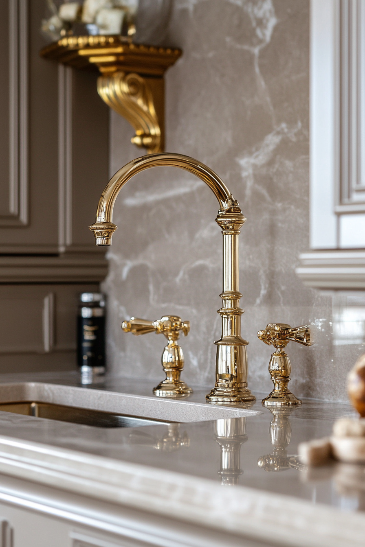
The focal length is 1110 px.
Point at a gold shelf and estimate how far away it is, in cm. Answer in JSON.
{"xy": [124, 79], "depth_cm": 152.4}
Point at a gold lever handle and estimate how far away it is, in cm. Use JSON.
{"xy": [282, 360], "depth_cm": 130.9}
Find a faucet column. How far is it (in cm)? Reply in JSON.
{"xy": [231, 321], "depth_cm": 133.8}
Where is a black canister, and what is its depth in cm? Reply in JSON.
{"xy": [91, 336], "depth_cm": 162.2}
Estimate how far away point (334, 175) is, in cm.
105.6
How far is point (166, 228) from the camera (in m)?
1.578
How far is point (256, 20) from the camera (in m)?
1.446
